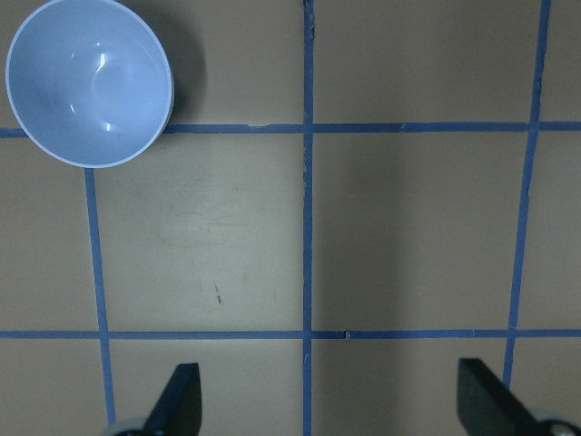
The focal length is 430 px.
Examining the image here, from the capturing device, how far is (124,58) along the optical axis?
449mm

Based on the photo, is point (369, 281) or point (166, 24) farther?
point (369, 281)

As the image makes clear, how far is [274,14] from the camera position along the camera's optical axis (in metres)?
0.442

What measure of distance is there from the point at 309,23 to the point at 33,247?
414mm

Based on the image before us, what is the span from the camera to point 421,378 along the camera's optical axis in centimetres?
55.5

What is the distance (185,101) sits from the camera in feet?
1.530

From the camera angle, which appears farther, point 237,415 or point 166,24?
point 237,415

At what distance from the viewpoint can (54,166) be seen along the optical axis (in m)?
0.484

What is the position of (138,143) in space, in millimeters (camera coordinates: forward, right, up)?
(448, -169, 77)

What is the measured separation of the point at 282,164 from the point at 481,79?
0.772 ft

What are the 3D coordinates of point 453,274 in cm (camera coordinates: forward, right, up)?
(51.7, 18.9, -7.1)

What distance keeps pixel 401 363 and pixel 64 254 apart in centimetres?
44.2

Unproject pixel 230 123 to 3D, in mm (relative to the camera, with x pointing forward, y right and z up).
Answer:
(472, -76, 104)

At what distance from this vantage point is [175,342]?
0.542 meters

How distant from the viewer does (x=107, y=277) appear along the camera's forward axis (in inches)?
20.46

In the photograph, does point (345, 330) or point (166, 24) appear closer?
point (166, 24)

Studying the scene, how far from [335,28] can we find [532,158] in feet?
0.866

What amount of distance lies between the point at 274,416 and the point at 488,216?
37.7cm

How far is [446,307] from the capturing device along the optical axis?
529 mm

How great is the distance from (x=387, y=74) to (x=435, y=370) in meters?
0.374

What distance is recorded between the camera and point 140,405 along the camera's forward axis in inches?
22.35
